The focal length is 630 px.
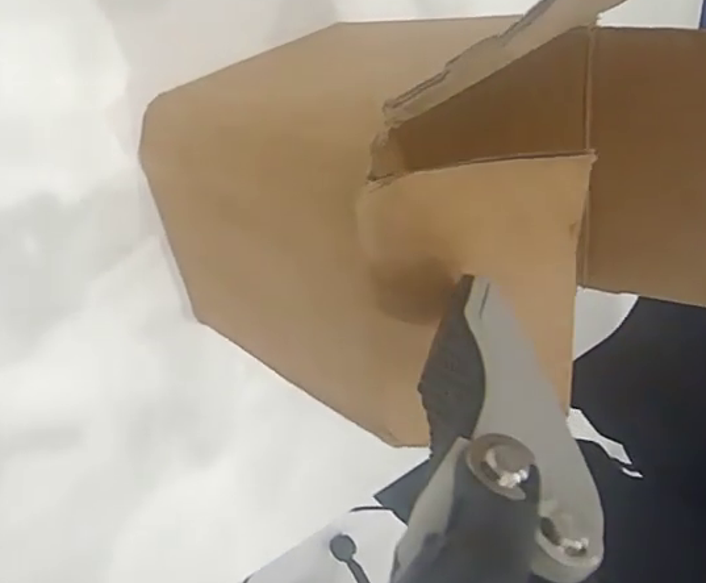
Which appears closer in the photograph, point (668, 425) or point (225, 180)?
point (225, 180)

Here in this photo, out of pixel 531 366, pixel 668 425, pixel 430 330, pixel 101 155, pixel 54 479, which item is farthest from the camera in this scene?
pixel 668 425

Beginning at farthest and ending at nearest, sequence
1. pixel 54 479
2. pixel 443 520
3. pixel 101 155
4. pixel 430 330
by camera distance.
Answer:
pixel 54 479 → pixel 101 155 → pixel 430 330 → pixel 443 520

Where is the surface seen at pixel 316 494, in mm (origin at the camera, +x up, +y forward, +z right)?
(-91, 294, -16)

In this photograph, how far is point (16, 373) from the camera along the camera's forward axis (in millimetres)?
163

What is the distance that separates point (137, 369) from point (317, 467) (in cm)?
11.8

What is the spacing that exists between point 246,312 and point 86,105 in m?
0.07

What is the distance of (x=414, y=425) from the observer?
0.475 feet

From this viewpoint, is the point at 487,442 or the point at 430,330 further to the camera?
the point at 430,330

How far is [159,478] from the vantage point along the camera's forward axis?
0.719ft

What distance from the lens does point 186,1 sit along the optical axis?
0.548 ft

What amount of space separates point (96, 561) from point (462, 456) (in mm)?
169

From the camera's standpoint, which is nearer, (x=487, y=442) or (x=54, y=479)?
(x=487, y=442)

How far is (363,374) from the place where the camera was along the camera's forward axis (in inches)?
5.59

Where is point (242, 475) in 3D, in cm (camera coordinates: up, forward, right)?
(-7.3, 25.2, -4.2)

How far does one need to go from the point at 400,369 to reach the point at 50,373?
0.10 metres

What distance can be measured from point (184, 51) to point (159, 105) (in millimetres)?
20

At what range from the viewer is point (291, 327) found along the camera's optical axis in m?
0.16

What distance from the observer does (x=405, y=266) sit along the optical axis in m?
0.13

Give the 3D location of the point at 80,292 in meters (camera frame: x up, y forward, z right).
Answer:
(-0.001, 0.171, -0.077)

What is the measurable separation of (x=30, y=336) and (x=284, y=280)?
7.6cm

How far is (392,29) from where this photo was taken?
188 millimetres

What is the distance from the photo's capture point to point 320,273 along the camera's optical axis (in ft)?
0.46
